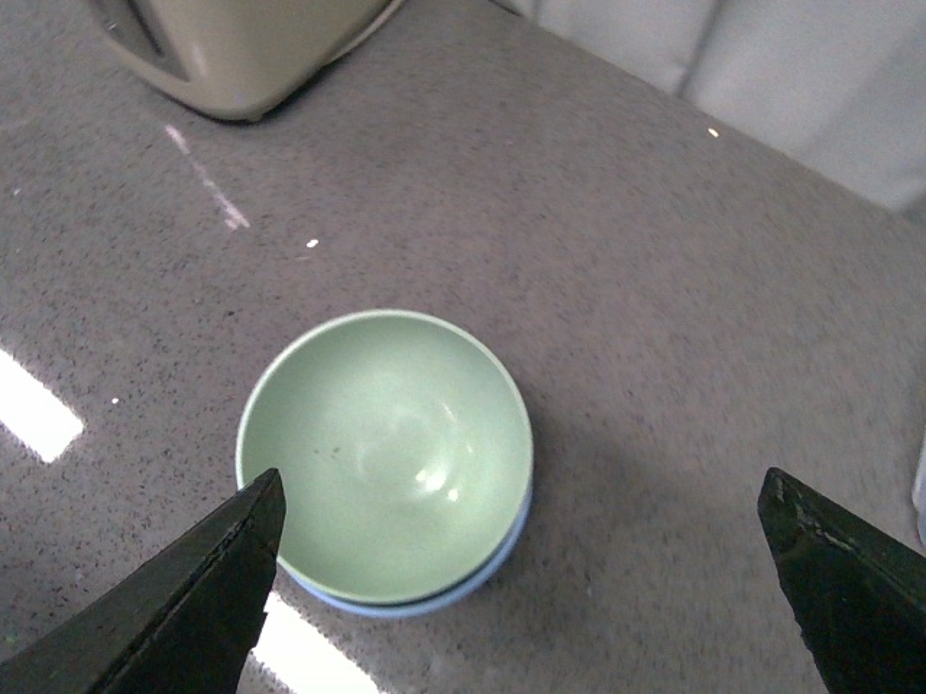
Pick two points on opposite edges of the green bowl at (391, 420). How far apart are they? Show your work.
Physical size ≈ 13.4 cm
Edge pixels: (319, 328), (456, 582)
Size in the image = √((456 − 319)² + (582 − 328)²) = 289 px
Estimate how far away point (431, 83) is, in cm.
46.9
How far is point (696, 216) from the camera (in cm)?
41.8
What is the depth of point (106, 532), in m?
0.32
